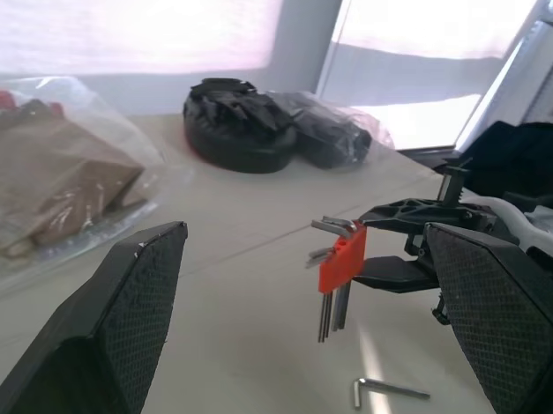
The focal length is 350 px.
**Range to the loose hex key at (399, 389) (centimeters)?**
In this image, the depth of the loose hex key at (399, 389) is roughly 28.3 centimeters.

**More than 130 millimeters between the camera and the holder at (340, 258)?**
Yes.

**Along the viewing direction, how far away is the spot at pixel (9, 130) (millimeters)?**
The spot at pixel (9, 130) appears at a camera distance of 381 millimeters.

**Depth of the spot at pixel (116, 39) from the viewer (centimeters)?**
The camera sees the spot at pixel (116, 39) at a depth of 68.0 centimeters.

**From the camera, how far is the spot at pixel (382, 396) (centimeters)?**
Seen from the camera, the spot at pixel (382, 396) lies at a depth of 27.4 centimeters.

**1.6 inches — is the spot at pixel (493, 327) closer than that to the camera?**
No.

